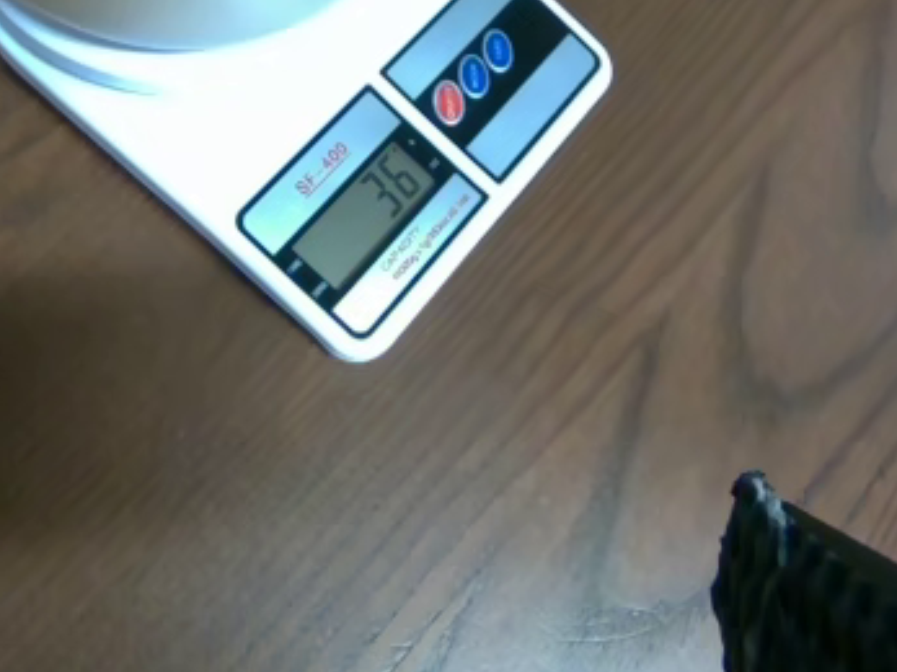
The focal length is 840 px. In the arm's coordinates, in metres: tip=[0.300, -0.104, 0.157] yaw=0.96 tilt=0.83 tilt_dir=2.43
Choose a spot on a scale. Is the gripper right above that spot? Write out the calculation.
Scale: pixel (342, 140)
Going straight down, the gripper lands at: (264, 560)
Offset right in the picture ≈ 0.019 m
Offset up in the picture ≈ 0.128 m
Picture right, in the arm's axes = (cos(yaw), sin(yaw)) = (cos(0.96), sin(0.96)) = (0.574, 0.819)
Picture up, in the arm's axes = (-sin(yaw), cos(yaw)) = (-0.819, 0.574)
Move = offset right × picture right + offset up × picture up = 0.019 × (0.574, 0.819) + 0.128 × (-0.819, 0.574) = (-0.094, 0.089) m
Target = tip + move = (0.300, -0.104) + (-0.094, 0.089) = (0.206, -0.015) m
Distance to move = √((-0.094)² + 0.089²) = 0.129 m
Lined up (within 0.02 m)? 0.129 ≥ 0.02, so no
